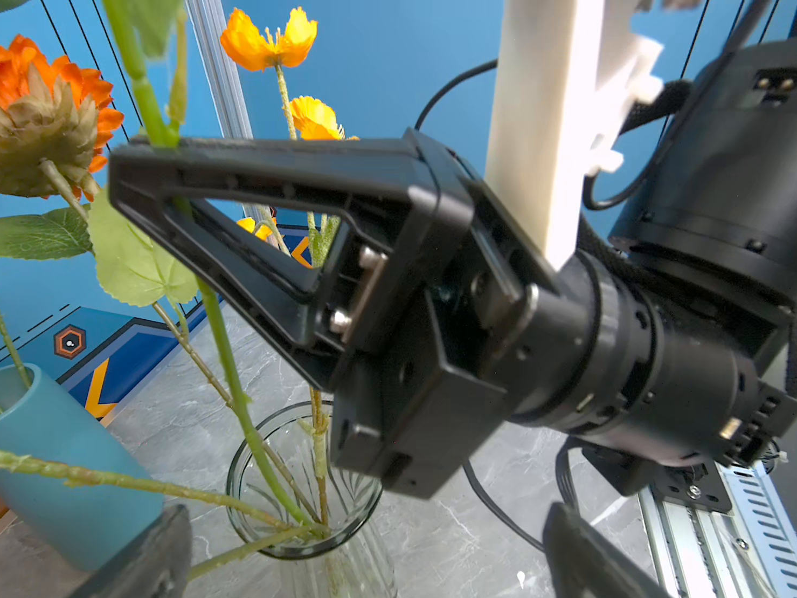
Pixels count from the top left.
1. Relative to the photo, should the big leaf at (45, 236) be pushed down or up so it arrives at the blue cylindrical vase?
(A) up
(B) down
B
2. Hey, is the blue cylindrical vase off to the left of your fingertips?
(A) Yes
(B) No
A
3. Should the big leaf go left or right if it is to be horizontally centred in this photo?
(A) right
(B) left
A
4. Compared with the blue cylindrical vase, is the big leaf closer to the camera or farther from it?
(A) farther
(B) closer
B
